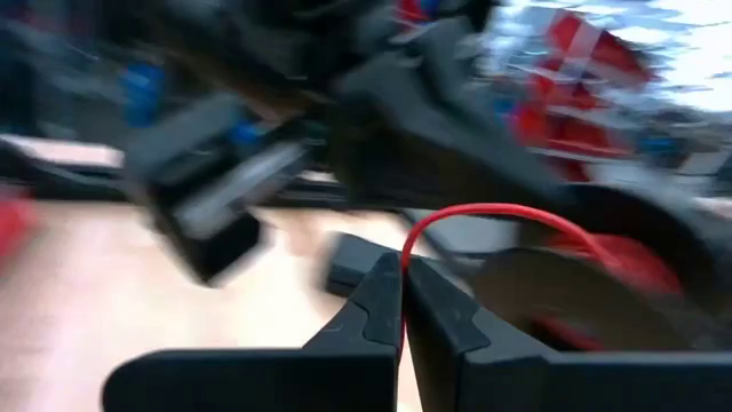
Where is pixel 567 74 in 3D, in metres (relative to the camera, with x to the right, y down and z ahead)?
(1.419, -0.943, 2.609)

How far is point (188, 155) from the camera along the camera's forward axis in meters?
0.093

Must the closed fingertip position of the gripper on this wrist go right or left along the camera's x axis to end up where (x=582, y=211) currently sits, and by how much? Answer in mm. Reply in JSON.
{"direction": "right", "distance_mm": 57}

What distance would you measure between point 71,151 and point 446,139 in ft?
2.092

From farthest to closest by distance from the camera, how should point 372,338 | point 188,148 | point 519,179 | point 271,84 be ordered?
point 271,84
point 519,179
point 188,148
point 372,338

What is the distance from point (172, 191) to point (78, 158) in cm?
57.3

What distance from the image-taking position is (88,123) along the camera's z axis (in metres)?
2.100

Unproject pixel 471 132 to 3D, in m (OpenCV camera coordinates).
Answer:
(0.035, -0.025, 0.123)

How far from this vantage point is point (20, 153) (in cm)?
41.1

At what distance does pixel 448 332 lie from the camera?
0.214 ft

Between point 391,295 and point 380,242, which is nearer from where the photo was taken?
point 391,295

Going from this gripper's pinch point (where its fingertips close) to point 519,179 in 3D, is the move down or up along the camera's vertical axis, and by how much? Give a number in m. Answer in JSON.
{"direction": "up", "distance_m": 0.027}

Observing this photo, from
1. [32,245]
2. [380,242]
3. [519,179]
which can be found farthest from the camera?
[380,242]

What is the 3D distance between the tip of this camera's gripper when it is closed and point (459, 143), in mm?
44

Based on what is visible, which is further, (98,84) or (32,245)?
(98,84)

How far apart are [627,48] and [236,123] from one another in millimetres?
3398

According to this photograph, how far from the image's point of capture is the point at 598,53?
257.0cm

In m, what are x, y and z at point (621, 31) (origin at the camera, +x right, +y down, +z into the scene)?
(1.938, -1.347, 2.800)

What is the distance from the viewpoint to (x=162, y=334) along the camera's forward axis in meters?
0.323

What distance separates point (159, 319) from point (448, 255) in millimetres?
379

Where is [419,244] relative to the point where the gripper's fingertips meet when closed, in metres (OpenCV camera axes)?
(0.071, 0.040, 0.484)

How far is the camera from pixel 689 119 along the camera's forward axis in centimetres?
301.2

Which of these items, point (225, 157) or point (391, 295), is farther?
point (225, 157)

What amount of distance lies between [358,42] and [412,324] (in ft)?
0.339

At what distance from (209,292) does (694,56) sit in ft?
12.886

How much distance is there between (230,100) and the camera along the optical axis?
0.104 meters

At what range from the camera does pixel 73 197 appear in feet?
1.477
